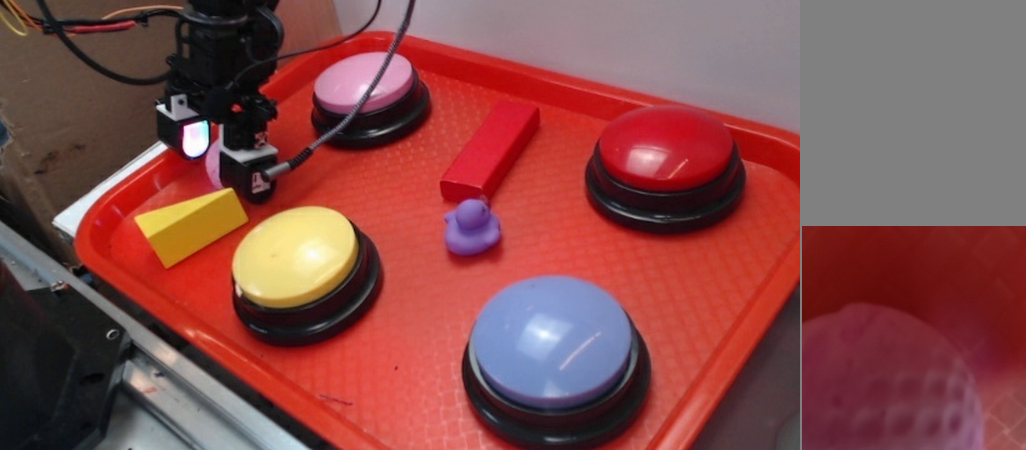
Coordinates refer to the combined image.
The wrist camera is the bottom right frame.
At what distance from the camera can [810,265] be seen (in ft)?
0.225

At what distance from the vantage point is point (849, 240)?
0.223ft

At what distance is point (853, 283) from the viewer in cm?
7.1

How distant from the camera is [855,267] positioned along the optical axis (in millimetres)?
70

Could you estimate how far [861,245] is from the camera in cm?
6.9

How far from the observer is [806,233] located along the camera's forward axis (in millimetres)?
67

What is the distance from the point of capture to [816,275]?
0.069 meters

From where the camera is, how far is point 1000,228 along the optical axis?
71 mm
